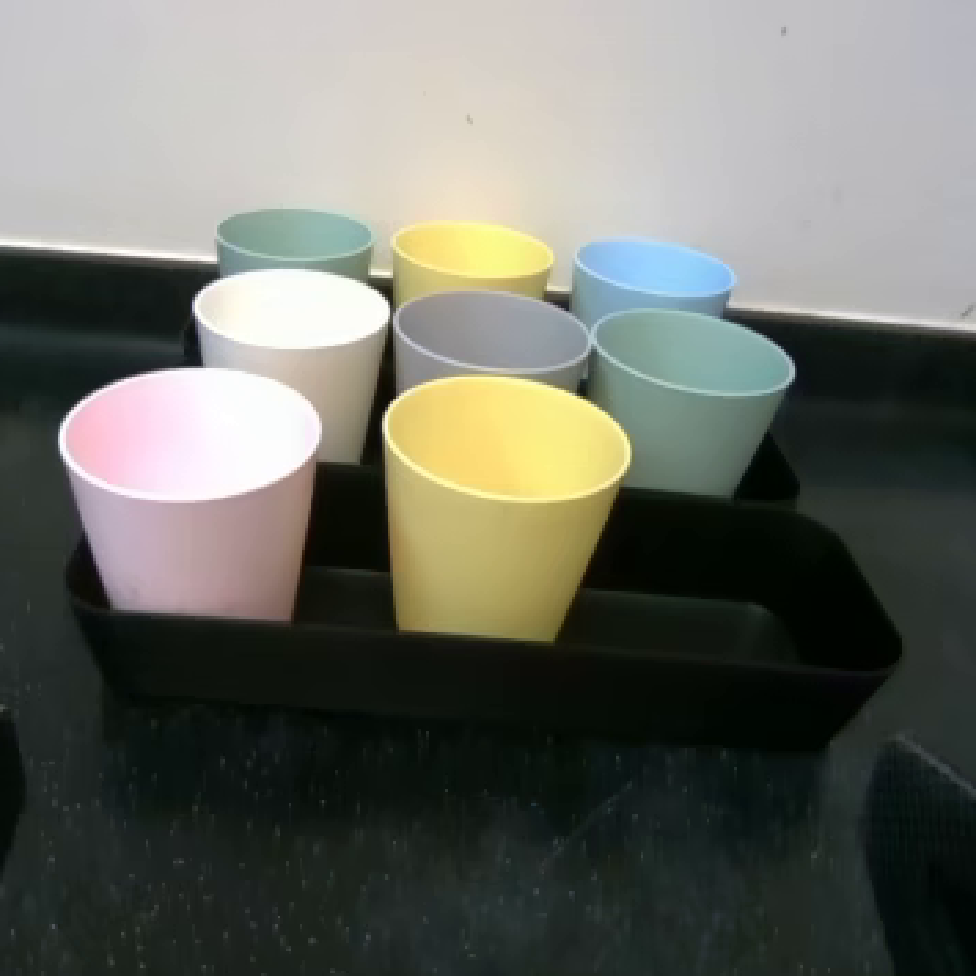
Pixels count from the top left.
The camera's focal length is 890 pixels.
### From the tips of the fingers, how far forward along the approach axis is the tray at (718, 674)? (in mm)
154

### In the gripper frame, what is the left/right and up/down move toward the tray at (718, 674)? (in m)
0.089 to the right, 0.095 down

